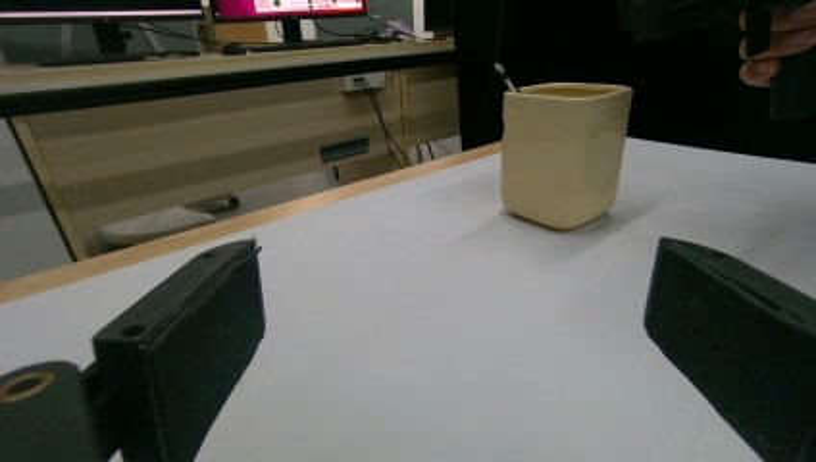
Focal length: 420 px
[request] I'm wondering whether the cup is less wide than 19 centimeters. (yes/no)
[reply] yes
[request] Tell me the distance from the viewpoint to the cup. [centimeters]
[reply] 30.7 centimeters
